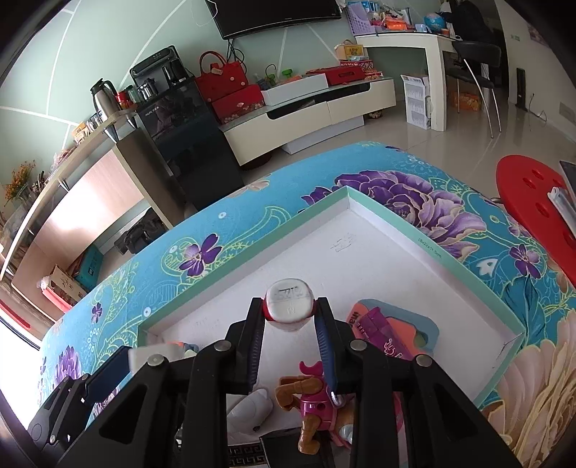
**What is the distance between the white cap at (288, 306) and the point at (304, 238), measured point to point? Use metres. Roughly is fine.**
0.15 m.

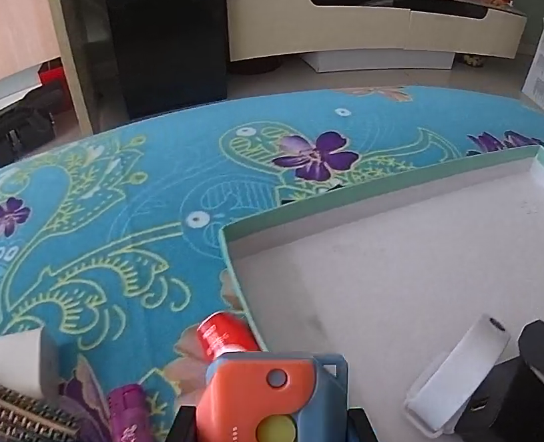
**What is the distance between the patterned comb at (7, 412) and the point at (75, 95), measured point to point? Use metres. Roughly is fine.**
0.85 m.

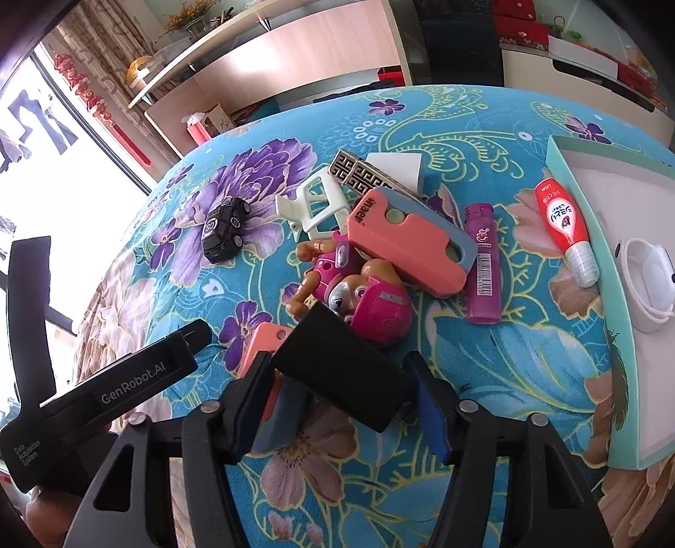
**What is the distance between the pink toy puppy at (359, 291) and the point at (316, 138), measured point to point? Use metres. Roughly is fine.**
0.22 m.

